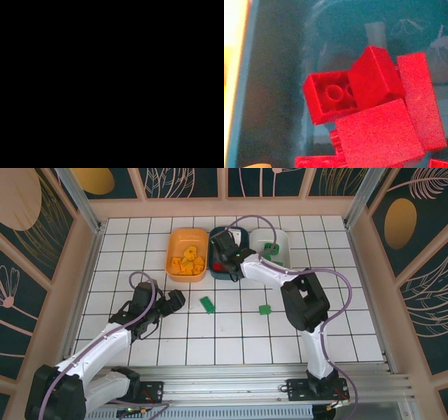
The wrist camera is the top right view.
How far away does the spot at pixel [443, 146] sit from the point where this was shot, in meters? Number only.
0.152
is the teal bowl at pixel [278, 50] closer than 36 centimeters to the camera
yes
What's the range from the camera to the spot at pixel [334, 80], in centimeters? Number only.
19.2
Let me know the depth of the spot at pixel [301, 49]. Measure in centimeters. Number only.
22.5
